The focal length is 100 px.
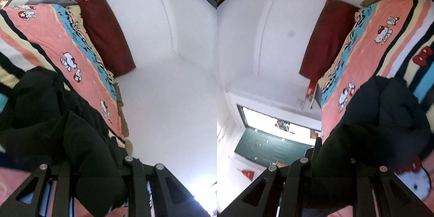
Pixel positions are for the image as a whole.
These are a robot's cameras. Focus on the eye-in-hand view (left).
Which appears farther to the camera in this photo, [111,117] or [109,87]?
[109,87]

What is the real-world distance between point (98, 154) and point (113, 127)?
0.95 m

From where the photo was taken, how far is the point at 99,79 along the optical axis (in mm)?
1130

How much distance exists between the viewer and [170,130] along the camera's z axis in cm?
99.9

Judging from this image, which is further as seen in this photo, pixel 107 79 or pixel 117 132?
pixel 107 79

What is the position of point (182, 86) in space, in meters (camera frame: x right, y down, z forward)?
(1.121, -0.348, 1.228)

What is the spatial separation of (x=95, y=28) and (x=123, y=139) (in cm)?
150.2

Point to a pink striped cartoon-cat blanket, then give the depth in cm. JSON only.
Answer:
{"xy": [50, 38], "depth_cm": 40.2}

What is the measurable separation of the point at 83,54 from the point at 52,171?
102.8 centimetres

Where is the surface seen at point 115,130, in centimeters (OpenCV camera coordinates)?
(7.5, 22.8, 104.2)

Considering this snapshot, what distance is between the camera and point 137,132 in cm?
116.7

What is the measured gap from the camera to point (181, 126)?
0.96 m

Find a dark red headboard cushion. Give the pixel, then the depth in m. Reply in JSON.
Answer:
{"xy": [108, 36], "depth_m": 1.262}

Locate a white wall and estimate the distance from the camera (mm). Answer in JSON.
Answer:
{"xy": [178, 100], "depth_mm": 1144}

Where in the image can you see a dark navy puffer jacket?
(41, 117)

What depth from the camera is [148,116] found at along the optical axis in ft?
4.00

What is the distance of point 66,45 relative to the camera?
1.926ft

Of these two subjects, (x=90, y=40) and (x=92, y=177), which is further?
(x=90, y=40)

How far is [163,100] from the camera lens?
1.24m

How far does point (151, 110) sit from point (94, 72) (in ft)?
2.76

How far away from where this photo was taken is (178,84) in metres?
1.27
